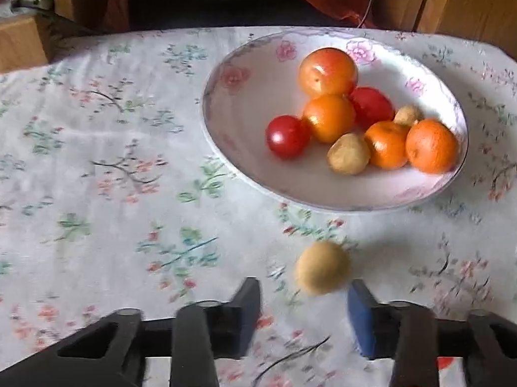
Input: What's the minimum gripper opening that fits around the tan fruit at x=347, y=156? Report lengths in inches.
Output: about 1.0 inches
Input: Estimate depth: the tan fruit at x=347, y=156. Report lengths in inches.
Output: about 8.6 inches
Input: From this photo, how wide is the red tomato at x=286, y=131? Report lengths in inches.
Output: about 1.0 inches
